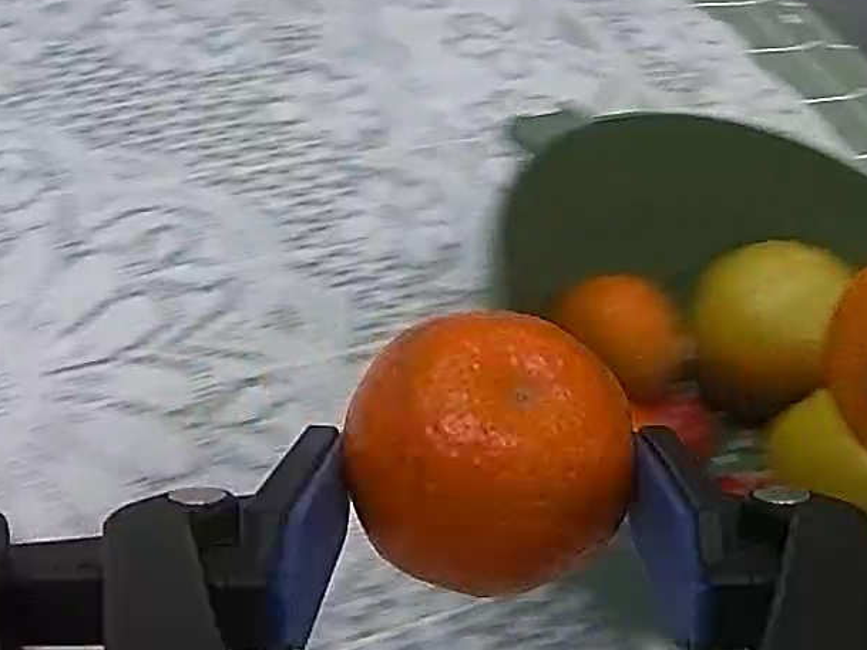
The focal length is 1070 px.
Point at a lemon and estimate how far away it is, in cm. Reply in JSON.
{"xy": [773, 303], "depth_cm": 34.7}
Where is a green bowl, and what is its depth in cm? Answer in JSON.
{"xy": [637, 195], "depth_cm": 36.6}
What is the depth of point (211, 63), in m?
0.459
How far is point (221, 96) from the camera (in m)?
0.444
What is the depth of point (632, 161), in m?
0.360
